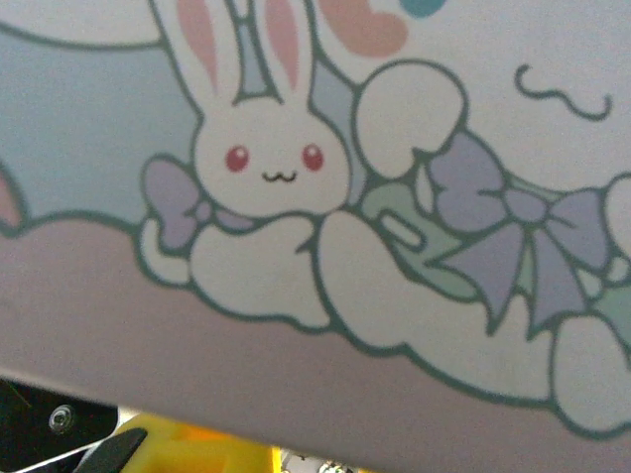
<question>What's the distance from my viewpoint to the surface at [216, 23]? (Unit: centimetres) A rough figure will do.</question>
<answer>5 cm</answer>
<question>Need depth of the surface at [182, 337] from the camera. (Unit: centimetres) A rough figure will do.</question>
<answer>5 cm</answer>
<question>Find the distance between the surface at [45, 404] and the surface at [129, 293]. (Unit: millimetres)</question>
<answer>116 mm</answer>
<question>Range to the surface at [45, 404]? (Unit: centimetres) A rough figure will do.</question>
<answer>13 cm</answer>
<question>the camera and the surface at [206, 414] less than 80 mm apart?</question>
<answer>yes</answer>
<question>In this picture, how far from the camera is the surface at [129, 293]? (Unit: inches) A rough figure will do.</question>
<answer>2 in</answer>
